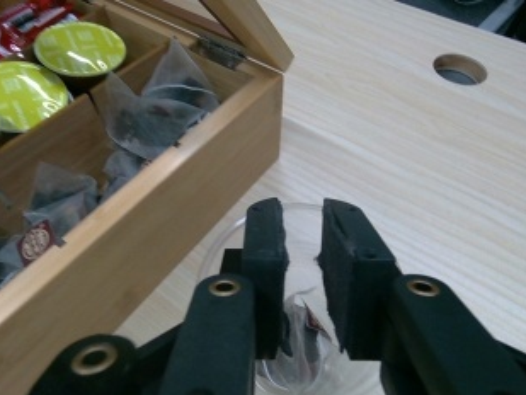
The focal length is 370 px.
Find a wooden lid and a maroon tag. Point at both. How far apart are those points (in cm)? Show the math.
Wooden lid: pixel (240, 24), depth: about 18.2 cm
Maroon tag: pixel (36, 240), depth: about 17.5 cm
Offset in the image plane: about 14.4 cm
Depth offset = 18.2 - 17.5 = 0.7 cm
Straight-line distance = sqrt(offset in the image plane^2 + depth offset^2) = sqrt(14.4^2 + 0.7^2) = 14.4 cm
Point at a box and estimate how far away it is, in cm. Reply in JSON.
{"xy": [79, 290], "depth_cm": 16.3}
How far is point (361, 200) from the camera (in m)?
0.263
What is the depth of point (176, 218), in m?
0.202
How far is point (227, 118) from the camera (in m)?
0.199
